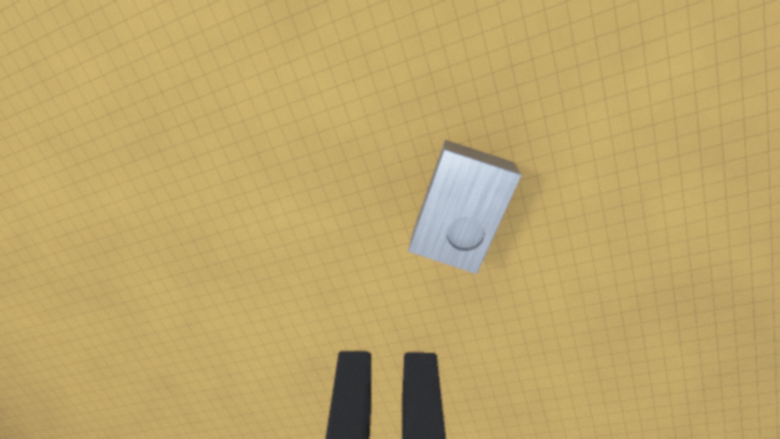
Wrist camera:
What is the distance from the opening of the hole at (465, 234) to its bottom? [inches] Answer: 0.2
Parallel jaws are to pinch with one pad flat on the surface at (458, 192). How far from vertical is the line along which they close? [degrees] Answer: 0
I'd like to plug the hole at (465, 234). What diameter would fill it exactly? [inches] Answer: 0.9
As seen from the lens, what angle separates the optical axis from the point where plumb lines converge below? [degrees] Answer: 24
